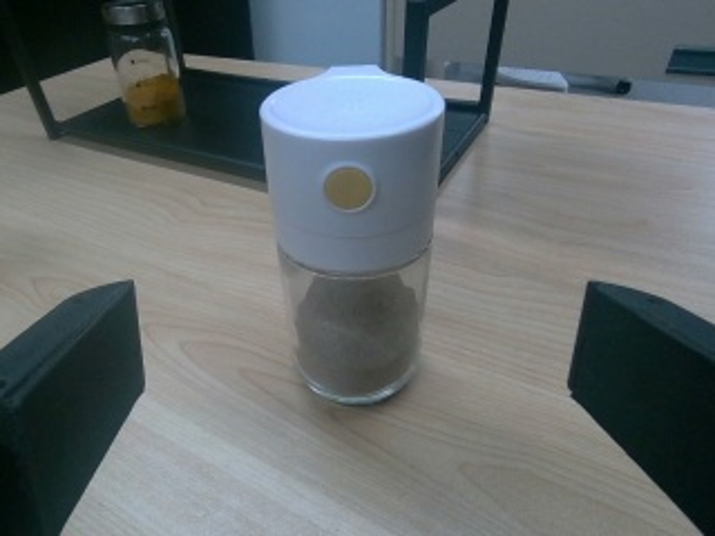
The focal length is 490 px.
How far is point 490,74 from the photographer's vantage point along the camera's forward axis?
1.562 feet

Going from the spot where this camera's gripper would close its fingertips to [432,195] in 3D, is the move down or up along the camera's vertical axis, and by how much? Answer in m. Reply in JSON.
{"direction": "up", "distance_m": 0.033}

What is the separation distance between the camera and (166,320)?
0.283m

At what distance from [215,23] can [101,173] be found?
1.092 m

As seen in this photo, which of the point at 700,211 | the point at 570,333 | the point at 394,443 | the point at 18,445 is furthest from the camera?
the point at 700,211

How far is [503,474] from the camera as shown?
8.26 inches

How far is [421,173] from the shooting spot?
0.537 feet

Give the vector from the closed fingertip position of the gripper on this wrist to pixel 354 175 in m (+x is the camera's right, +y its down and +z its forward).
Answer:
(0.000, -0.036, 0.041)

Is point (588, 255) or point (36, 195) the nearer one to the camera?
point (588, 255)

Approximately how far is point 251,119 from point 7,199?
9.65 inches

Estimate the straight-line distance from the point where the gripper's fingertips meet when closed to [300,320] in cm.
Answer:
9.9

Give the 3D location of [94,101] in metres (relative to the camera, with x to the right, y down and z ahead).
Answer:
(-0.350, -0.223, 0.617)

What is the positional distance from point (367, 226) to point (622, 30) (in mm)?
1587

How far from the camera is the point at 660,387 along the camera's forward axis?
0.081 m

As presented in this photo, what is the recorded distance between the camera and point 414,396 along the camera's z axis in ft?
0.792

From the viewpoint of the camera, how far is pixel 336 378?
0.221 m

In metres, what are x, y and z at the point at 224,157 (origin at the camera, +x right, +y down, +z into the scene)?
(-0.122, -0.101, 0.434)

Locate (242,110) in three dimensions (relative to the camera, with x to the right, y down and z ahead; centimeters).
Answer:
(-12.9, -17.6, 53.3)

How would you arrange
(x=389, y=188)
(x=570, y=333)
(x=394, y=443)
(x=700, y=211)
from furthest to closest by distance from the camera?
(x=700, y=211), (x=570, y=333), (x=394, y=443), (x=389, y=188)

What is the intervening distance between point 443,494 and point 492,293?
136mm

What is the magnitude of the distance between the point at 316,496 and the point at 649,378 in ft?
0.505

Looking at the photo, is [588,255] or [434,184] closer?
[434,184]

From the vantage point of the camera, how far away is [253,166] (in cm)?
41.8

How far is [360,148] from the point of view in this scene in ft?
0.490

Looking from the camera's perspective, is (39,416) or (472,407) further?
(472,407)

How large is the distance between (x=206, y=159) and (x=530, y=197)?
0.924 ft

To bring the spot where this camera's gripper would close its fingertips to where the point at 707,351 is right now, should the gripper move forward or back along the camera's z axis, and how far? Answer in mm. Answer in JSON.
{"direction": "back", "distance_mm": 39}
